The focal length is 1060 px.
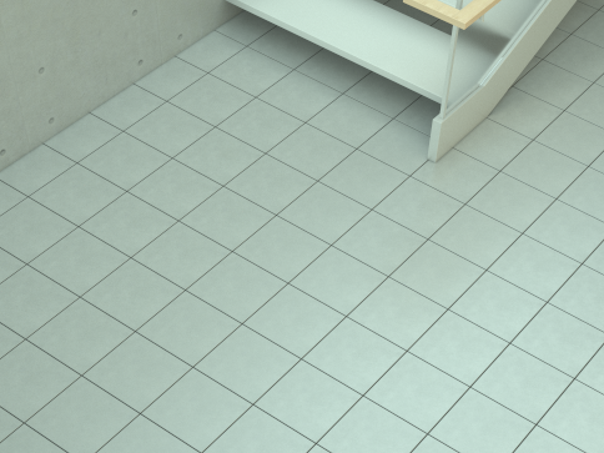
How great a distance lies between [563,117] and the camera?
5.85 m

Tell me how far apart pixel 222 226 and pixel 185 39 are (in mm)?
1432

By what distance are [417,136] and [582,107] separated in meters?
0.93

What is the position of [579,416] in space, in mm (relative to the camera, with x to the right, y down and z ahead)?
(1147, 759, 4313)

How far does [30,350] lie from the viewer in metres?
4.51

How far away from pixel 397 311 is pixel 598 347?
2.92ft

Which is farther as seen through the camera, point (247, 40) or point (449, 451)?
point (247, 40)

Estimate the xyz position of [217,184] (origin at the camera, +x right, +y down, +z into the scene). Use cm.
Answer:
(-40, -18, 536)

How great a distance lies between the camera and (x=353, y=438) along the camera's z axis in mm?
4191

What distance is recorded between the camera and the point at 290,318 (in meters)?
4.69

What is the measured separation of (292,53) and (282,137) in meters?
0.73

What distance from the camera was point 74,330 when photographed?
4.60m

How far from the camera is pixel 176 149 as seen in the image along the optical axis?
5545 mm

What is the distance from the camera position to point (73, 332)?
459 centimetres

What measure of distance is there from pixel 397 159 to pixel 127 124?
136 cm

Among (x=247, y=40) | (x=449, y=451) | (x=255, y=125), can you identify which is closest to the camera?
(x=449, y=451)

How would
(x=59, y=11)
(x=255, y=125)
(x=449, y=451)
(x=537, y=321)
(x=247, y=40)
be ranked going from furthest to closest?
(x=247, y=40)
(x=255, y=125)
(x=59, y=11)
(x=537, y=321)
(x=449, y=451)

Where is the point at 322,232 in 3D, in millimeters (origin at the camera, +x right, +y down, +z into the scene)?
(97, 37, 5116)

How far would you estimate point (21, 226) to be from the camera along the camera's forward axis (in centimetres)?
509

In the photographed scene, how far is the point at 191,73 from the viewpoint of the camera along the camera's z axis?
19.8ft

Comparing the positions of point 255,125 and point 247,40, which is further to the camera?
point 247,40

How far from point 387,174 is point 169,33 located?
1.44 metres

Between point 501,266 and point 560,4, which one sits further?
point 560,4
